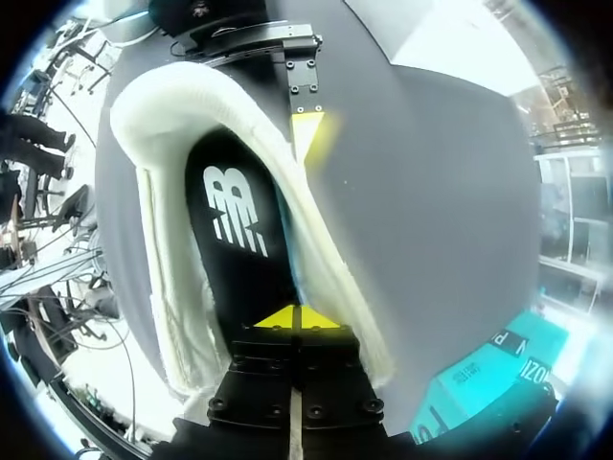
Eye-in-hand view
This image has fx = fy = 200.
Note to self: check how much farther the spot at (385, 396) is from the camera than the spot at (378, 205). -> About 27 millimetres.
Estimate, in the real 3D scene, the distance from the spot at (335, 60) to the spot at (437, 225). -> Close to 185 millimetres.
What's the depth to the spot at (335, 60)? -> It's 139 millimetres away.
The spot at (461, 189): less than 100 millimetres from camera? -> no
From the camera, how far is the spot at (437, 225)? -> Roughly 160 millimetres from the viewpoint.
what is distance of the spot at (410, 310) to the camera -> Roughly 168 millimetres.
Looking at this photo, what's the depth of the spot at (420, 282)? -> I'd say 165 millimetres.
